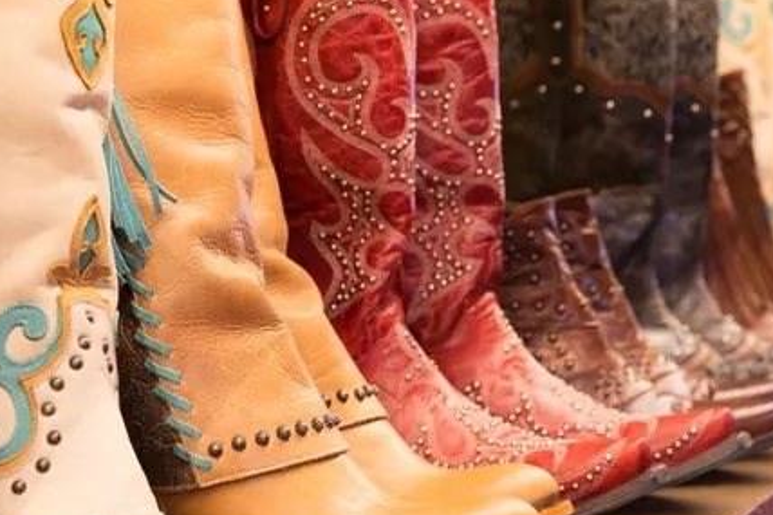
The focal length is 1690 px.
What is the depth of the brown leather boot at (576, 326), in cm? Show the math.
Opposite edges: (508, 204), (648, 416)
Physical span ≈ 18.5 cm
Span in pixels = √((648 - 508)² + (416 - 204)²) = 254 px
Depth = focal length · physical span / span in pixels = 1690 · 18.5 / 254 = 123.1 cm
